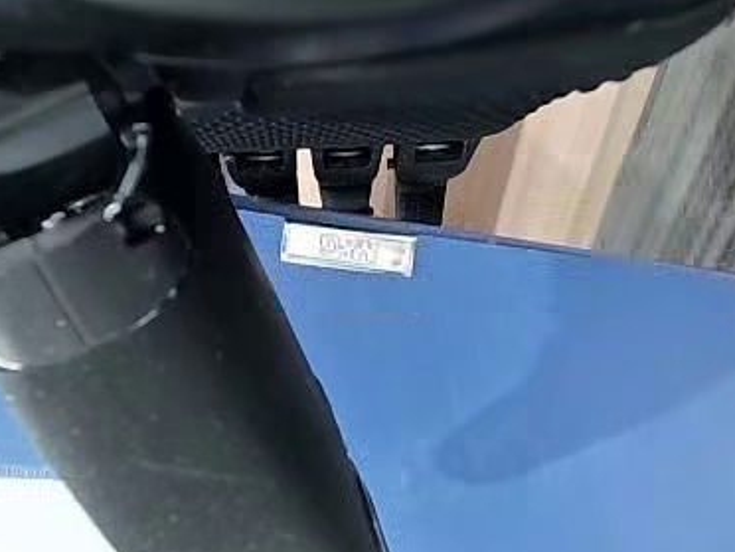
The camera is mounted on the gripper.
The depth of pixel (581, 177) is 30.2 inches.
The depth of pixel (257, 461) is 2.3 inches.
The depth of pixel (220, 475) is 2.3 inches.
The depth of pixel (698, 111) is 28.0 inches.
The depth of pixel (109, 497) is 2.2 inches.
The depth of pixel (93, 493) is 2.2 inches.
